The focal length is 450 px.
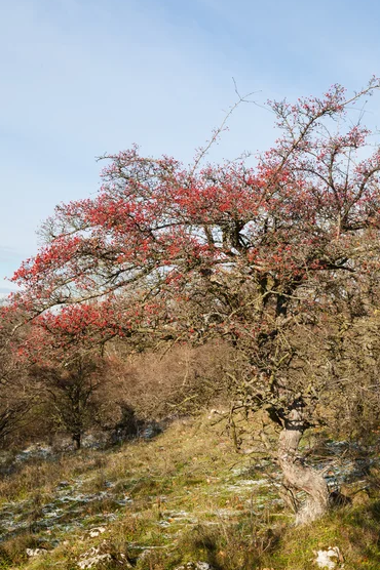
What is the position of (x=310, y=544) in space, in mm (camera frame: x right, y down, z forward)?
(1572, 3392, 5759)

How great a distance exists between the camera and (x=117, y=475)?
1141 cm

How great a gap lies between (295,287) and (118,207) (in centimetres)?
381

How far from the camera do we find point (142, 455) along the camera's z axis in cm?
1359

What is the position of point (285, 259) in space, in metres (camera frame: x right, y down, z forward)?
(1.70, -0.45, 7.98)

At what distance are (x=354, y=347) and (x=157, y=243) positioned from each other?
4.08 meters

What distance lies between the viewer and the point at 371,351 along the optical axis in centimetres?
768

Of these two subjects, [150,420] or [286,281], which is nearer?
[286,281]

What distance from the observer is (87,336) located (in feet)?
26.6

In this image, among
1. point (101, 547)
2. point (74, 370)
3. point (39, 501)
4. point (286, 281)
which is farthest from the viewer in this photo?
point (74, 370)

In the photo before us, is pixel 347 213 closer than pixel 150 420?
Yes

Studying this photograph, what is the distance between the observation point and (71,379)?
56.1 ft

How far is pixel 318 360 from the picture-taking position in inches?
270

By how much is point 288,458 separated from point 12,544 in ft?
14.7

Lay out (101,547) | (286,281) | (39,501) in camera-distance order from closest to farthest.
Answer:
1. (101,547)
2. (286,281)
3. (39,501)

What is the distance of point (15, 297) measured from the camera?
8505 mm

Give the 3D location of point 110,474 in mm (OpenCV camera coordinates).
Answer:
(-2082, 4954, 11578)

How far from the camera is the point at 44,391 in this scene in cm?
1732

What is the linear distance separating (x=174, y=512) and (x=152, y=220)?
18.1ft

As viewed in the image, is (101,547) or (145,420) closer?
(101,547)

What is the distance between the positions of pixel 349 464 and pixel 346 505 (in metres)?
2.90

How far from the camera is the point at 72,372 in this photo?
55.9ft

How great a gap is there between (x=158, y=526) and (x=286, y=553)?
244 centimetres
